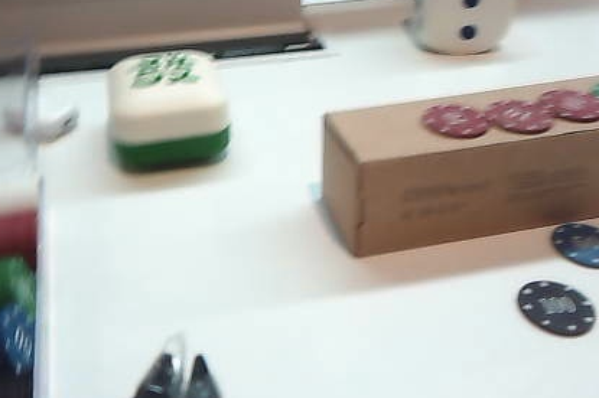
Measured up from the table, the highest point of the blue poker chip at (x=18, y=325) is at 1.6 in.
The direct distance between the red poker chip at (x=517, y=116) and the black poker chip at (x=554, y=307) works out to 4.4 in.
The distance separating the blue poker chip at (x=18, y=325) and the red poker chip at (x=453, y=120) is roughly 10.5 in.
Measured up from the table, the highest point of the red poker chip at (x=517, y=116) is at 2.7 in.
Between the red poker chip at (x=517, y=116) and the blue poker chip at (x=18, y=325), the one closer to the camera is the blue poker chip.
